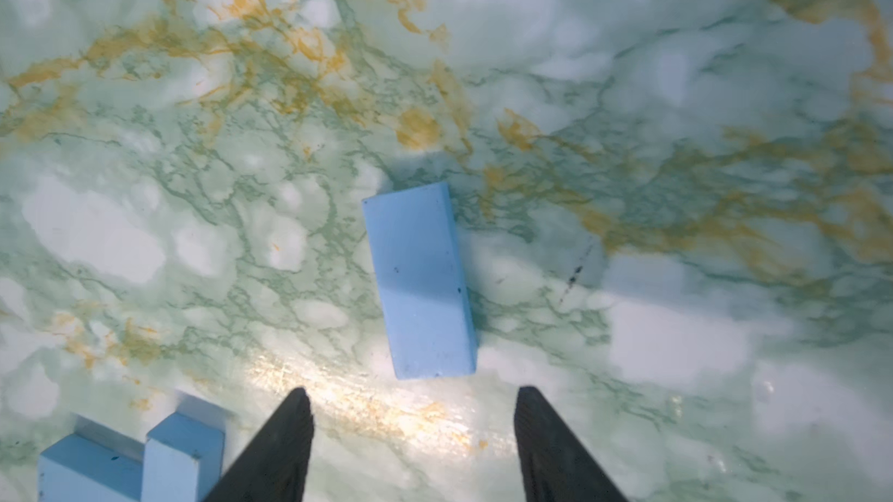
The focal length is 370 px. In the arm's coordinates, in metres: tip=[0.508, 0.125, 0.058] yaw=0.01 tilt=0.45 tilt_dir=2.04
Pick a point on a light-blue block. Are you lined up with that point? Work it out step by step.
Light-blue block: pixel (410, 226)
Going straight down, the gripper lands at: (423, 356)
Error right in the picture ≈ -0.004 m
Error up in the picture ≈ 0.041 m
Picture right, in the arm's axes = (cos(yaw), sin(yaw)) = (cos(0.01), sin(0.01)) = (1.000, 0.010)
Picture up, in the arm's axes = (-sin(yaw), cos(yaw)) = (-0.010, 1.000)
Move = error right · picture right + error up · picture up = -0.004 · (1.000, 0.010) + 0.041 · (-0.010, 1.000) = (-0.004, 0.041) m
Target = tip + move = (0.508, 0.125) + (-0.004, 0.041) = (0.504, 0.166) m
Distance to move = √((-0.004)² + 0.041²) = 0.041 m
Lined up (within 0.02 m)? 0.041 ≥ 0.02, so no
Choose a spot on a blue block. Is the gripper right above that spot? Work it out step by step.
Blue block: pixel (87, 478)
Going straight down, the gripper lands at: (423, 356)
Error right in the picture ≈ -0.158 m
Error up in the picture ≈ -0.075 m
Picture right, in the arm's axes = (cos(yaw), sin(yaw)) = (cos(0.01), sin(0.01)) = (1.000, 0.010)
Picture up, in the arm's axes = (-sin(yaw), cos(yaw)) = (-0.010, 1.000)
Move = error right · picture right + error up · picture up = -0.158 · (1.000, 0.010) + (-0.075) · (-0.010, 1.000) = (-0.157, -0.077) m
Target = tip + move = (0.508, 0.125) + (-0.157, -0.077) = (0.351, 0.048) m
Distance to move = √((-0.157)² + (-0.077)²) = 0.175 m
Lined up (within 0.02 m)? 0.175 ≥ 0.02, so no
